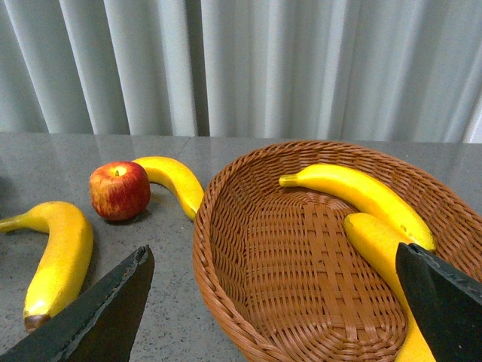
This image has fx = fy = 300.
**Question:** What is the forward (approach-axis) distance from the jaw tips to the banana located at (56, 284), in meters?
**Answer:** Roughly 0.095 meters.

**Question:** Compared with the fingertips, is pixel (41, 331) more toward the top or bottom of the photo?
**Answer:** Pixel (41, 331) is nearer the bottom of the photo than the fingertips.

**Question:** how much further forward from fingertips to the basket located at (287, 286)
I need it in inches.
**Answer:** The basket located at (287, 286) is 4.5 inches ahead.

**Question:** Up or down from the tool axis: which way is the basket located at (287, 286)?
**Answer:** Go down.

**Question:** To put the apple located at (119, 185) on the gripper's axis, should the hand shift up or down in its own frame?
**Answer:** Shift down.

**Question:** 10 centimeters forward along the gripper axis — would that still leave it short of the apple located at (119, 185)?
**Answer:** yes

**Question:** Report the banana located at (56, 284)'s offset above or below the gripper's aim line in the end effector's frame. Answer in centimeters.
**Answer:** The gripper should go 12.4 centimeters down.

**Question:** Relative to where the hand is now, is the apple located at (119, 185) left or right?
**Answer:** Hmm, left.

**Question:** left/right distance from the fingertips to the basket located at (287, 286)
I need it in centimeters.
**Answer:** Around 3.4 centimeters to the right.

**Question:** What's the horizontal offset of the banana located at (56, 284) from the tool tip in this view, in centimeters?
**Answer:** 16.1 centimeters to the left.

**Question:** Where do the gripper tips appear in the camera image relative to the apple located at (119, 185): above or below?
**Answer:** In the camera image, the gripper tips are below the apple located at (119, 185).

